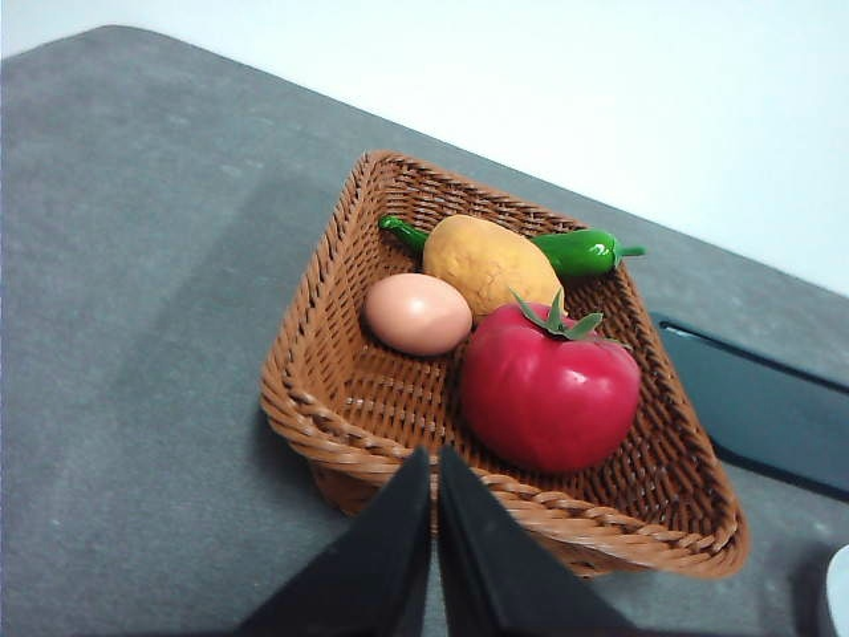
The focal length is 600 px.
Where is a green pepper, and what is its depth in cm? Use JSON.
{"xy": [579, 252], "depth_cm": 39.9}
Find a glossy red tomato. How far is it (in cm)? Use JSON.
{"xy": [549, 401], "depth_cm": 25.2}
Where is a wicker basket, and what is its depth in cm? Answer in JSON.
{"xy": [352, 404], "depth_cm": 28.5}
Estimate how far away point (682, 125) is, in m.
0.703
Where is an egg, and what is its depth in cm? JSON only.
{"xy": [417, 312], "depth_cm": 30.7}
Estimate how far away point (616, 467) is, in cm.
29.5
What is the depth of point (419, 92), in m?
0.679
